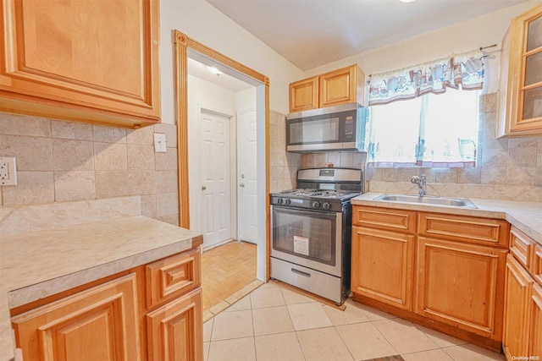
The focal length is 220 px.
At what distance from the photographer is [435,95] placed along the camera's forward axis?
1972 mm

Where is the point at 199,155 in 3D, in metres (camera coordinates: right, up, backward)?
(-0.96, 0.34, -3.01)

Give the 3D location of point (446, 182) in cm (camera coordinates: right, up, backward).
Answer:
(154, -1, -196)

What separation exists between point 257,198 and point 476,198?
74.3 inches

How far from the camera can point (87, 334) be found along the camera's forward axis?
0.68m

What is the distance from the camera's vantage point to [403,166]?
212 cm

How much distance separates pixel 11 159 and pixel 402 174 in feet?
8.71

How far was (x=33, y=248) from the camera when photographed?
80cm

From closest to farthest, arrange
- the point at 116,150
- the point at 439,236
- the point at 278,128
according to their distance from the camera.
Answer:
the point at 116,150 < the point at 439,236 < the point at 278,128

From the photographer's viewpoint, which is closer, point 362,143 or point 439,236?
point 439,236

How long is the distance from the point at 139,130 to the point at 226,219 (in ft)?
7.59

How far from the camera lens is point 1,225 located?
902 mm

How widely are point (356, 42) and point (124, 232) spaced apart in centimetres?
246

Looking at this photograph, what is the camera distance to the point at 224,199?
3404 millimetres

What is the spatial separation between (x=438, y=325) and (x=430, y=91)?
1.86 meters

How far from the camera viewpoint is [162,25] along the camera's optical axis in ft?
4.54

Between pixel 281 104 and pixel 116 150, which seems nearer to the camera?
pixel 116 150

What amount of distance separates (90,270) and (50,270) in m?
0.09

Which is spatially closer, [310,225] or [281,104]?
[310,225]

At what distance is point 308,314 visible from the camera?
1795 mm

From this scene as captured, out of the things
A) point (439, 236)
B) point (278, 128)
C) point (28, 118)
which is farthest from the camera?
point (278, 128)

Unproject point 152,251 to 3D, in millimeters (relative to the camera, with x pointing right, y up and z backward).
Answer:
(-425, -256, -808)

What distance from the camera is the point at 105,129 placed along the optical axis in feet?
3.89
